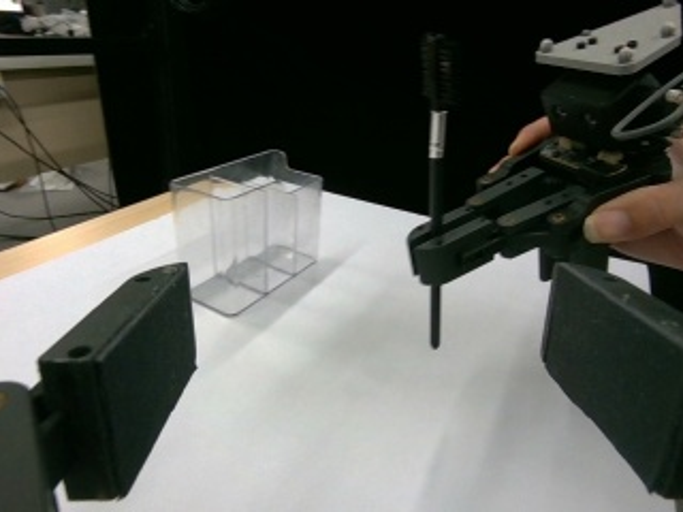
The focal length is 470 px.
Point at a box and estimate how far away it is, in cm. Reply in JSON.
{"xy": [246, 203], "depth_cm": 34.1}
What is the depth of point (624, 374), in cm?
7.9
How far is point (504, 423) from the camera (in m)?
0.291
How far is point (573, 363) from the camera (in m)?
0.093
